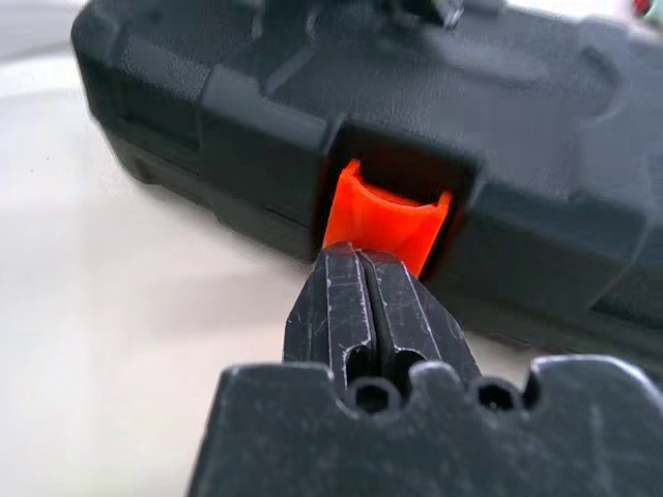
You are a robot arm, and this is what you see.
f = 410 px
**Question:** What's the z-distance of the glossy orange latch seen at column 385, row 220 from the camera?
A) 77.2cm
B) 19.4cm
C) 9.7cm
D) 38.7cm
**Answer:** C)

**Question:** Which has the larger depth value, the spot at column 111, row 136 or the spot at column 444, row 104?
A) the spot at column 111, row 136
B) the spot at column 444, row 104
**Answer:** A)

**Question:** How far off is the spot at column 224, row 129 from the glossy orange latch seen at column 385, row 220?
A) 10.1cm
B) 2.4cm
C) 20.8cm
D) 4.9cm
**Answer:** D)

